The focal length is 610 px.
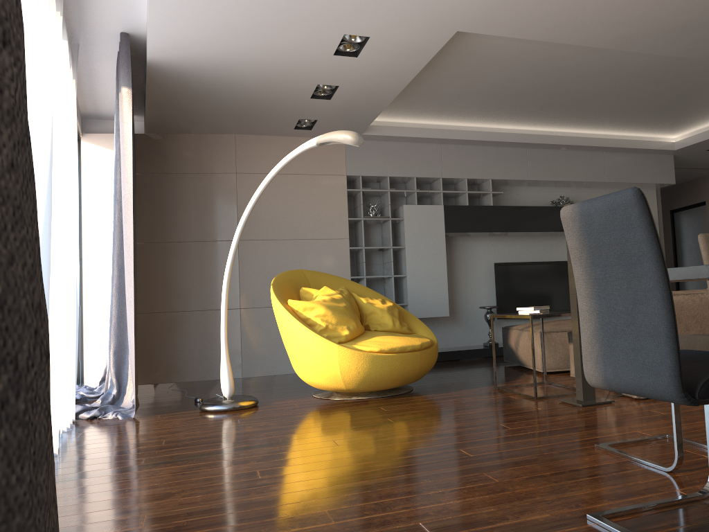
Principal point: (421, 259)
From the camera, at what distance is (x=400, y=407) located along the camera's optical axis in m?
3.99

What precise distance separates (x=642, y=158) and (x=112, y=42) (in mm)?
6352

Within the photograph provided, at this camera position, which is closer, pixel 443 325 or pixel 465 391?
pixel 465 391

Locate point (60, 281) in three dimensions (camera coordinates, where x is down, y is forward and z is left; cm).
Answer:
(12, 330, 195)

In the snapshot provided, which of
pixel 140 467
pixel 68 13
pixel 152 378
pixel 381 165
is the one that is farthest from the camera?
pixel 381 165

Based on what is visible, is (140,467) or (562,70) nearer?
(140,467)

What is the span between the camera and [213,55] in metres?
4.34

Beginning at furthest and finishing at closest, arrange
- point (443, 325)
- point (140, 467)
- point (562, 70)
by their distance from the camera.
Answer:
1. point (443, 325)
2. point (562, 70)
3. point (140, 467)

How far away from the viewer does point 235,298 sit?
20.3 ft

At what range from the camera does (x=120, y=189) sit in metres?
4.52

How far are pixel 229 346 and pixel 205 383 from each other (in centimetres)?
45

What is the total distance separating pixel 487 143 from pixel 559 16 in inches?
127

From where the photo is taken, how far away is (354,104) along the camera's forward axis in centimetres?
554

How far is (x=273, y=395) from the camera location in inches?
189

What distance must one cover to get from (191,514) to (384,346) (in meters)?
2.31

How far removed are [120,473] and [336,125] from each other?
4.21 m

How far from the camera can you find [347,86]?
507cm

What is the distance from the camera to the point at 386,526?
74.5 inches

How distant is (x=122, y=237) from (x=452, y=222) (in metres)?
3.64

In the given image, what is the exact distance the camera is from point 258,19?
382 cm

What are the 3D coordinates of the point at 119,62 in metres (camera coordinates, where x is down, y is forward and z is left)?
(-1.44, 4.44, 2.20)

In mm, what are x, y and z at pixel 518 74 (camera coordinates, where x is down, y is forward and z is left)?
(-1677, 5511, -884)

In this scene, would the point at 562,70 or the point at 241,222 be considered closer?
the point at 241,222
